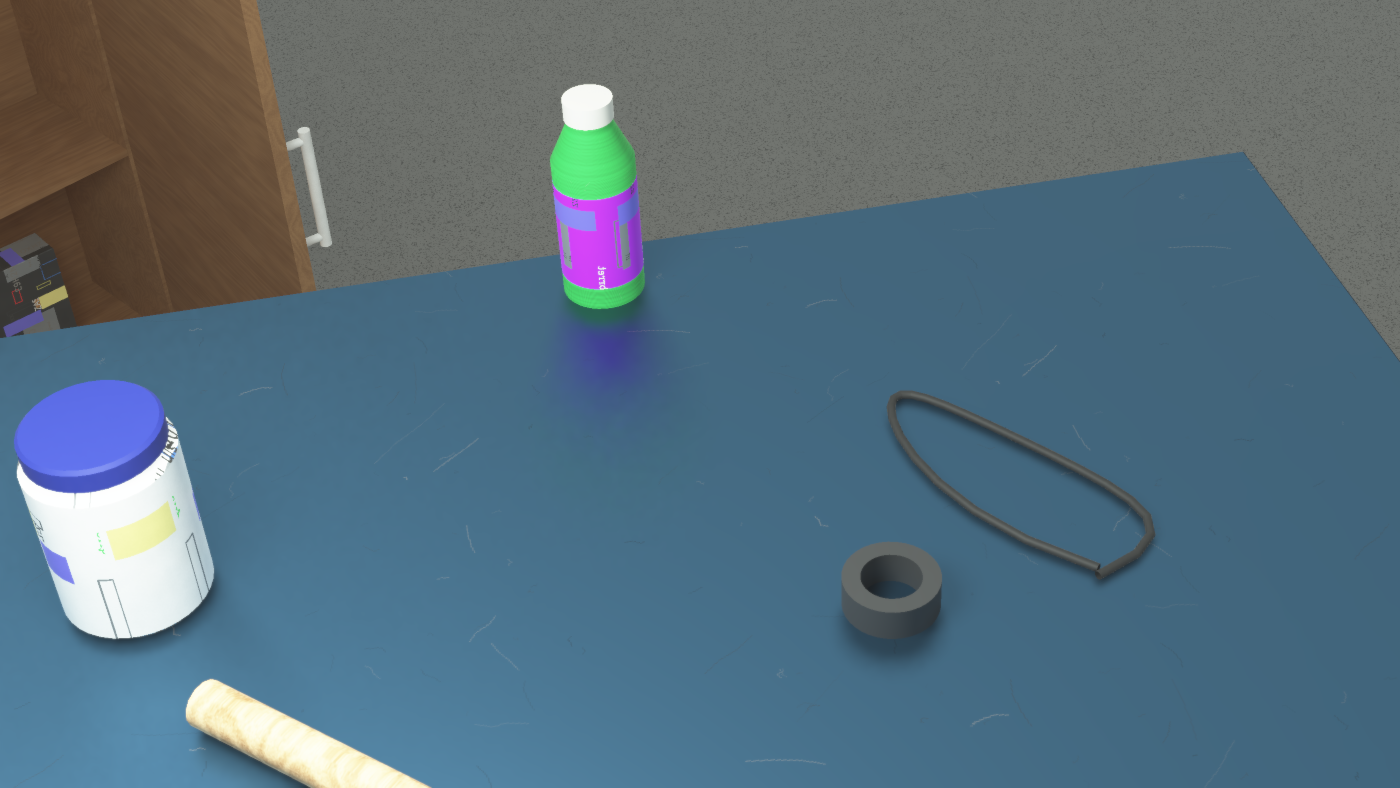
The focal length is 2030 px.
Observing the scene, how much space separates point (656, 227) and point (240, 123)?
115.9 cm

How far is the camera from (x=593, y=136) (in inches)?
46.93

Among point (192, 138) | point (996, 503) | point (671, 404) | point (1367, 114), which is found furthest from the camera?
point (1367, 114)

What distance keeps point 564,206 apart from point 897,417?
9.35 inches

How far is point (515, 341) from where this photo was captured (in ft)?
4.060

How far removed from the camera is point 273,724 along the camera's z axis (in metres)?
0.974

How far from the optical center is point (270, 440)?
1.176 metres

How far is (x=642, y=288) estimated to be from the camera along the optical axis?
50.03 inches

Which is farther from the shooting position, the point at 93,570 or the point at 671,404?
the point at 671,404

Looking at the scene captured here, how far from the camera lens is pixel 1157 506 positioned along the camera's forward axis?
1.100 metres

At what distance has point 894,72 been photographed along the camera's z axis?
321.9 centimetres

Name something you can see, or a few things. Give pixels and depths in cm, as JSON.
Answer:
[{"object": "jar", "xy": [113, 508], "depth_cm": 99.6}]

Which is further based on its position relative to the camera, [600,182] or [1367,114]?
[1367,114]

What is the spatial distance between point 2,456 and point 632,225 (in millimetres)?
392

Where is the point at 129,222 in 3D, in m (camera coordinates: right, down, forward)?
(-0.632, -0.190, 2.252)

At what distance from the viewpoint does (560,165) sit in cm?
120.4

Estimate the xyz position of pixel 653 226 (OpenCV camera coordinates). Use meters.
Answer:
(-0.067, -0.241, 2.921)

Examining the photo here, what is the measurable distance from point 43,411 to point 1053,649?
52.1 cm
